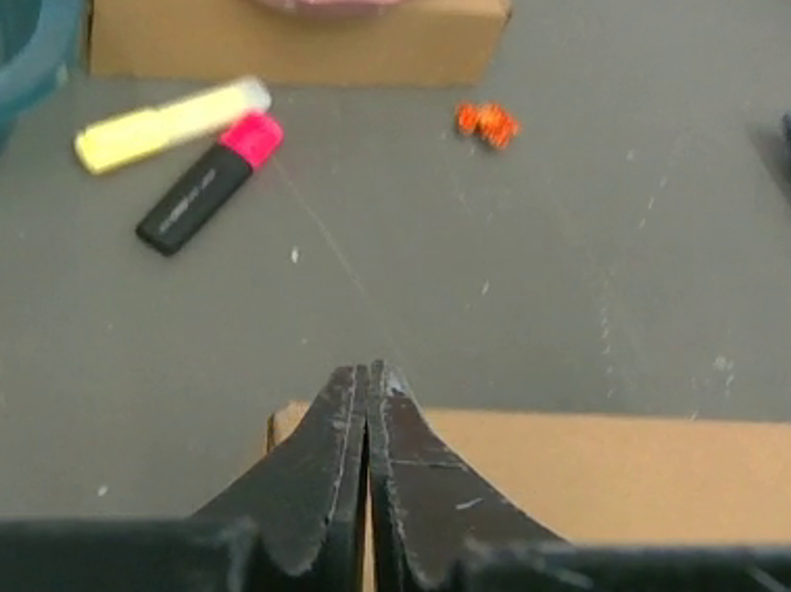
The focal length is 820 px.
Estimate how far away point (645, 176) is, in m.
0.577
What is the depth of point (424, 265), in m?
0.469
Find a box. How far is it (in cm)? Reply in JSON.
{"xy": [163, 23], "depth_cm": 44.7}
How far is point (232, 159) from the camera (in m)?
0.444
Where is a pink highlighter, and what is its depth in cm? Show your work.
Position in the image: (251, 142)
Edges: (193, 165), (228, 200)
Apparent size = √((228 - 193)² + (200 - 165)²) = 49 px
Real size ≈ 2.7 cm
Distance = focal length × real size / apparent size = 820 × 2.7 / 49 = 45.2 cm
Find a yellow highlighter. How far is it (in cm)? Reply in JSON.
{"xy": [126, 138], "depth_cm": 43.0}
